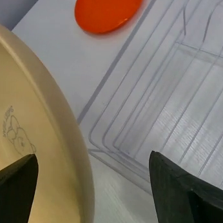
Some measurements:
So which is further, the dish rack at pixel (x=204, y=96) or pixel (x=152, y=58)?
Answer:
Pixel (x=152, y=58)
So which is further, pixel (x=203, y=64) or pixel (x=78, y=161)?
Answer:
Pixel (x=203, y=64)
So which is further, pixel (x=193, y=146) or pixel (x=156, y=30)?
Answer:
Pixel (x=156, y=30)
